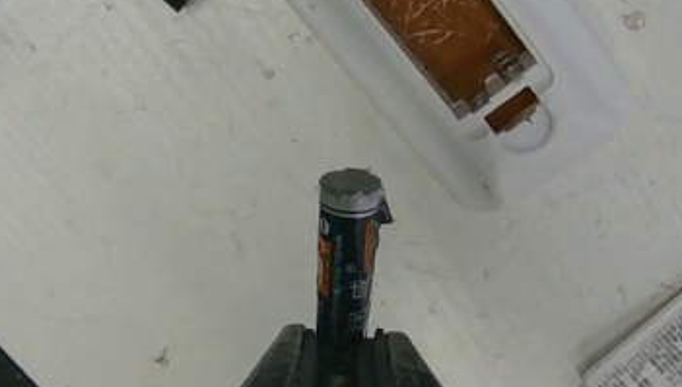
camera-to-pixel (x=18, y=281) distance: 0.235 m
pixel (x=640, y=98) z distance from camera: 0.210 m
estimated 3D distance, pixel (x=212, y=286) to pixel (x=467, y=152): 0.079 m
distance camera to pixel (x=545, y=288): 0.232 m
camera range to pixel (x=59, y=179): 0.223 m
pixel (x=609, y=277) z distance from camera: 0.230 m
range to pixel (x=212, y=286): 0.234 m
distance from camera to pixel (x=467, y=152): 0.217 m
